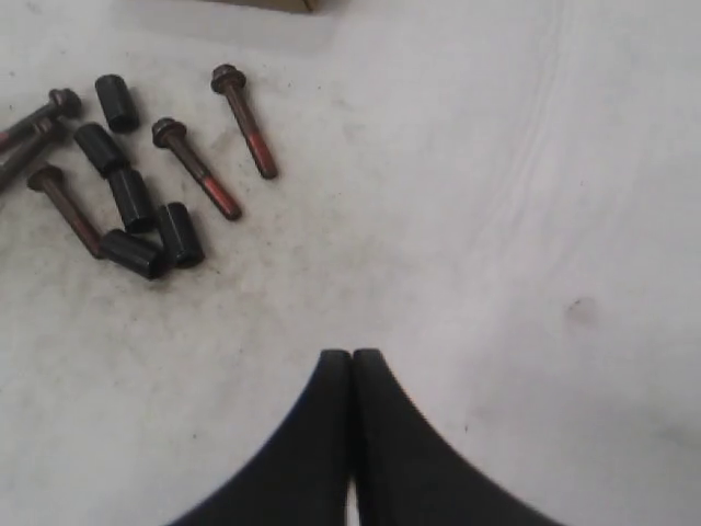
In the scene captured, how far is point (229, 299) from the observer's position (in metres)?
0.28

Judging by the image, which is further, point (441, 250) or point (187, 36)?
point (187, 36)

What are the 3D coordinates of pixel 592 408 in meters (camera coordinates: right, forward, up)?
(0.102, 0.231, -0.073)

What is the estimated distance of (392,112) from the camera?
0.967ft

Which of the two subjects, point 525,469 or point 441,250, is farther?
point 441,250

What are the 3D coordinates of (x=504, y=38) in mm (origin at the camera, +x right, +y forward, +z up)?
(83, 294, 108)

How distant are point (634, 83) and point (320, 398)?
25.3 cm

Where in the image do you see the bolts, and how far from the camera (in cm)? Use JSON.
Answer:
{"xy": [243, 119], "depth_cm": 30.3}

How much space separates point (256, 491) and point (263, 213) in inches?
9.24

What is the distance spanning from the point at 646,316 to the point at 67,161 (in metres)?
0.33

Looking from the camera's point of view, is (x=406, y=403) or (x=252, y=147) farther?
(x=252, y=147)

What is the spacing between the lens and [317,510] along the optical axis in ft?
0.20

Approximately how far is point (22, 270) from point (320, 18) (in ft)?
0.75

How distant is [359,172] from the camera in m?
0.29

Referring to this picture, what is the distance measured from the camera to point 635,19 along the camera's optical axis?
0.921ft

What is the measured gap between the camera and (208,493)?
257 mm

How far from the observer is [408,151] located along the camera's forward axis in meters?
0.29

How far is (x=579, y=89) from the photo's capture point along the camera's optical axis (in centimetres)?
27.6
